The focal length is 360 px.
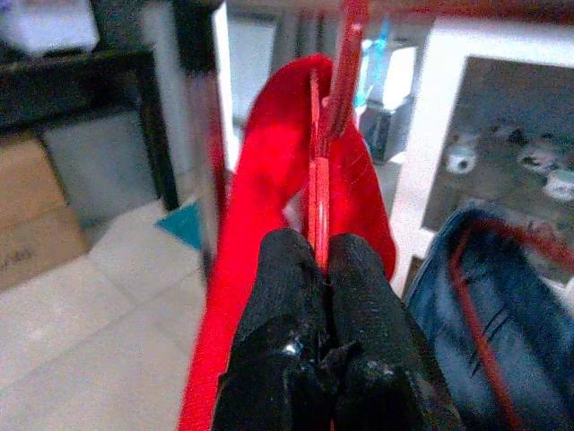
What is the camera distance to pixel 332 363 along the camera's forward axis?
6.0cm

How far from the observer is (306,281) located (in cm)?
7.1

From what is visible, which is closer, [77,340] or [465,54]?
[465,54]

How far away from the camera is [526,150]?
617 millimetres

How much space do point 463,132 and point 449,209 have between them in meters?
0.145

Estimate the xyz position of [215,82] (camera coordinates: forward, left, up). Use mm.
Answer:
(181, 36, 64)

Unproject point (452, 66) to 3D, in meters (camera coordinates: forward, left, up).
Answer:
(0.523, -0.239, 0.209)

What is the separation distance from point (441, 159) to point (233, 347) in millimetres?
622

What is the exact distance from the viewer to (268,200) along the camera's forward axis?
0.159 m

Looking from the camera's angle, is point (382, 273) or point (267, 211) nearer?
point (382, 273)

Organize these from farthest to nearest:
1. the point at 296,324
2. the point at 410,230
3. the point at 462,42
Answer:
the point at 410,230 → the point at 462,42 → the point at 296,324

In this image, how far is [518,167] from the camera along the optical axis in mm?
633

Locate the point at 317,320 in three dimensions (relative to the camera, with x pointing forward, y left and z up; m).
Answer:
(0.064, -0.005, -0.019)

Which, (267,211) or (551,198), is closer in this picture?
(267,211)

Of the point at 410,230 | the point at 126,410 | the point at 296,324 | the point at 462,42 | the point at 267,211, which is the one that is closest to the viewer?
the point at 296,324

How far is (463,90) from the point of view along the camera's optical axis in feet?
1.752

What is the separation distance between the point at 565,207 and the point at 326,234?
0.668 metres

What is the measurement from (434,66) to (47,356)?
3.741ft

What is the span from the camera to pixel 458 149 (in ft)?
2.034

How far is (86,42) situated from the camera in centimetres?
107.0

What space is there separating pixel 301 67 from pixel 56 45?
1.154m

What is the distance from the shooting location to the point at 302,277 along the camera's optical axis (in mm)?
72

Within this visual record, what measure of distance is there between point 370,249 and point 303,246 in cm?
1.8
